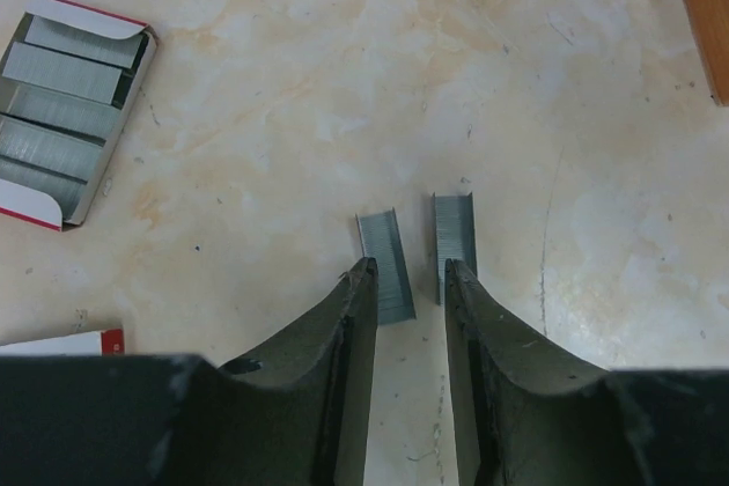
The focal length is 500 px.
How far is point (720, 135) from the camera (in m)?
0.177
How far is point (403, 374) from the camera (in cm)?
15.8
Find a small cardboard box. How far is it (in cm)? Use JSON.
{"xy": [24, 170], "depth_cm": 15.4}
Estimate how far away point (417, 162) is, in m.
0.170
